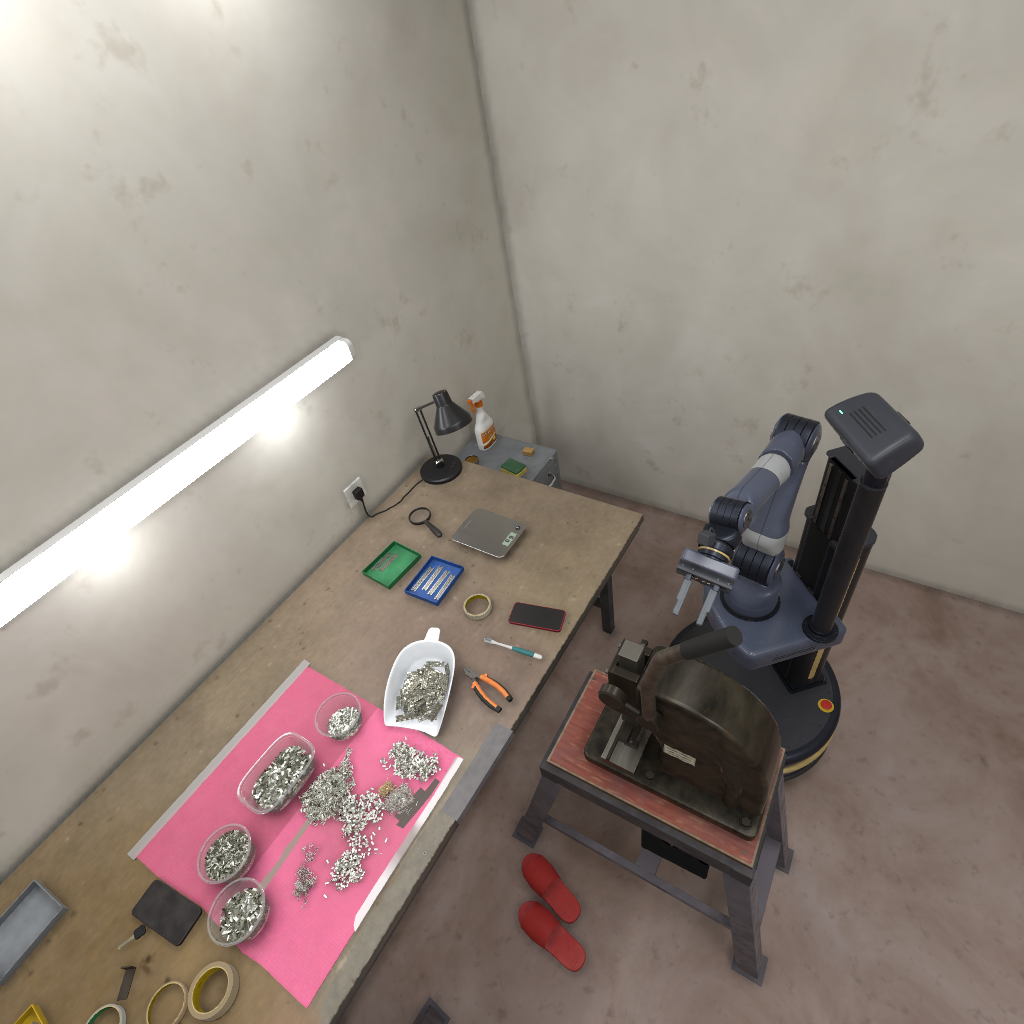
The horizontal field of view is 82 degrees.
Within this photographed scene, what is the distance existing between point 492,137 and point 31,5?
4.779ft

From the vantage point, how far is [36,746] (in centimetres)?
145.6

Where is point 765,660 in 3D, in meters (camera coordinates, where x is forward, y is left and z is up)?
(1.597, -0.687, -0.403)

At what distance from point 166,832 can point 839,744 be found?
83.53 inches

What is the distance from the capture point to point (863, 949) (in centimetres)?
169.1

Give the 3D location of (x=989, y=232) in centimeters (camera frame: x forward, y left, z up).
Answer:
(161.8, -131.1, 76.7)

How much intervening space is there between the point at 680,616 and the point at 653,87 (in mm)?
1939

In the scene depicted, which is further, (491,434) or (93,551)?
(491,434)

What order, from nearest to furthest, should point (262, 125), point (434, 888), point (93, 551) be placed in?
point (93, 551), point (262, 125), point (434, 888)

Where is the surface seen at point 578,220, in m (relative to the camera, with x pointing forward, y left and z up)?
(2.234, -0.252, 1.105)

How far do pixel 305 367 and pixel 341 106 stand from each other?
73.2cm

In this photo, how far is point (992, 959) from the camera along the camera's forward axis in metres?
1.633

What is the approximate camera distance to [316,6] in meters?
1.524

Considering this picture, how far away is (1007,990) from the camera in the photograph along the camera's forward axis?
5.201 feet

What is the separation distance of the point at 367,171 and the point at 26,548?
137.9 cm

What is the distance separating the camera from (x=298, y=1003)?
3.917ft

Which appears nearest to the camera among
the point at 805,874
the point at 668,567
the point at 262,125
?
the point at 262,125

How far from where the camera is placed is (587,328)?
2540mm

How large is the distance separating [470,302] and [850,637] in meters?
2.046

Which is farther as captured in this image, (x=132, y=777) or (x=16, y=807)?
(x=132, y=777)

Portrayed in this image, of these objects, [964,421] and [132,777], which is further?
[964,421]

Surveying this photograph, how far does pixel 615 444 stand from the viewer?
290.8cm

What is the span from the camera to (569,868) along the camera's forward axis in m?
1.950
